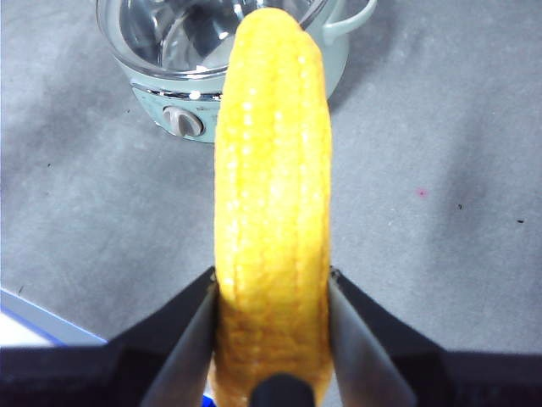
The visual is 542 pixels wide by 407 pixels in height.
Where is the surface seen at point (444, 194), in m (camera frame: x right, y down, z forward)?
(0.164, -0.007, 0.378)

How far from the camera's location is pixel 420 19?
46.2 centimetres

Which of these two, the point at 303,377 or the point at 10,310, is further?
the point at 10,310

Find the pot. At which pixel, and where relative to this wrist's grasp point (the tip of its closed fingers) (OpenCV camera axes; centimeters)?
(161, 98), offset (-10.7, -12.3, 22.4)

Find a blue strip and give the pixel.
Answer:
(35, 313)

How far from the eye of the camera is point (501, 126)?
391mm

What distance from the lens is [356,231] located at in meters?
0.381

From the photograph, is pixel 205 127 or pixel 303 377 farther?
pixel 205 127

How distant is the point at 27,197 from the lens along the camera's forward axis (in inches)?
18.67

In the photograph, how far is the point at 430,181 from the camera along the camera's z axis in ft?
1.263

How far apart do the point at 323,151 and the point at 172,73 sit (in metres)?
0.255

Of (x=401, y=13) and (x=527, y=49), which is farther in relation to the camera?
(x=401, y=13)

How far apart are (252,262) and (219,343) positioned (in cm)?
2.8

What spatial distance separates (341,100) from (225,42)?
163mm

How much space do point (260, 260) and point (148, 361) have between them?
45 mm

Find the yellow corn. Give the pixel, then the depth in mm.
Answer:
(273, 169), 108 mm

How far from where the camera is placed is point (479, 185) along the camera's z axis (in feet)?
1.227

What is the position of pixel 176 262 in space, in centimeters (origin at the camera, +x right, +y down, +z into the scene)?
(-10.8, 6.4, 40.6)

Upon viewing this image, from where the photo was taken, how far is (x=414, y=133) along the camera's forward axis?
40.8cm

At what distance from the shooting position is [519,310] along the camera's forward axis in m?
0.328
